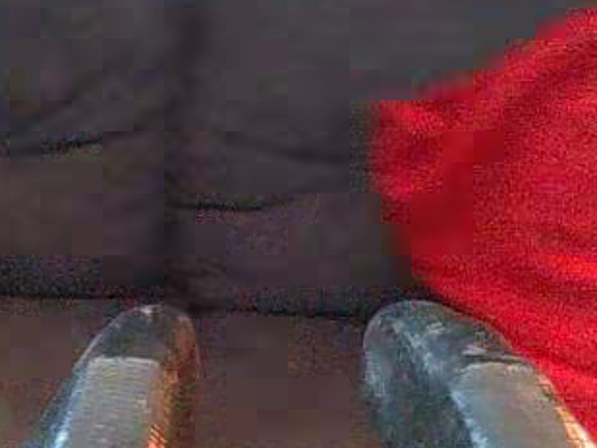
**From this vantage point, how far off is the spot at pixel 238,22? Reply in plain English.**
The camera is separated from the spot at pixel 238,22 by 59.3 centimeters.

**Please report the distance between the lens and the spot at pixel 134,392. Reply in plain English.**
From the viewpoint of this photo, the spot at pixel 134,392 is 6.7 centimeters away.

**Work out how far the spot at pixel 238,22 is from the spot at pixel 431,348. Reply in plain English.**
distance from the spot at pixel 238,22 to the spot at pixel 431,348 is roughly 54.0 centimeters

**Let me know the depth of the spot at pixel 534,348. Reply in plain English.**
Looking through the camera, the spot at pixel 534,348 is about 50.8 centimeters away.

**From the camera, how far is the spot at pixel 431,348? Reply in plain English.**
The spot at pixel 431,348 has a depth from the camera of 8.1 centimeters.

**Depth estimate for the spot at pixel 113,128, please. Reply in plain English.**
The camera depth at the spot at pixel 113,128 is 59.4 centimeters.

**What distance separates the spot at pixel 113,128 from the spot at pixel 126,371? Reply in plain English.**
The straight-line distance between the spot at pixel 113,128 and the spot at pixel 126,371 is 54.5 centimeters.

**Quick one: depth of the spot at pixel 445,255? Reply in plain English.**
The camera depth at the spot at pixel 445,255 is 56.5 centimeters.

